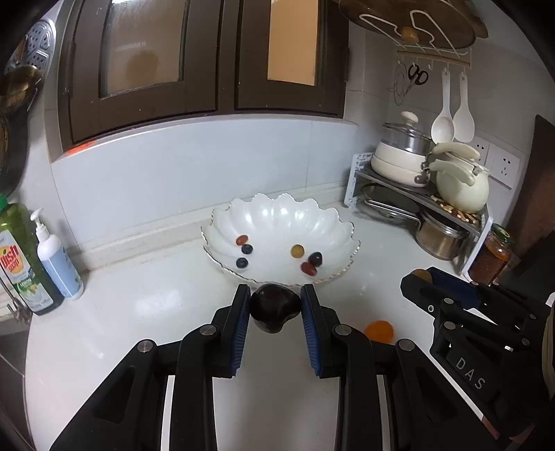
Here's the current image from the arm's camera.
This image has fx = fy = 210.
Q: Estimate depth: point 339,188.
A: I'd say 62.7 cm.
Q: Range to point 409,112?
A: About 40.2 cm from the camera.
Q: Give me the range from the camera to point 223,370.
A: Roughly 6.2 cm.
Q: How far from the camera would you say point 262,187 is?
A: 50.2 cm, roughly.
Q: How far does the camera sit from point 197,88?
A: Maybe 35.4 cm.
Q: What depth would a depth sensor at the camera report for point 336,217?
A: It's about 44.0 cm away.
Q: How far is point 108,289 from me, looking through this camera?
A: Around 30.7 cm.
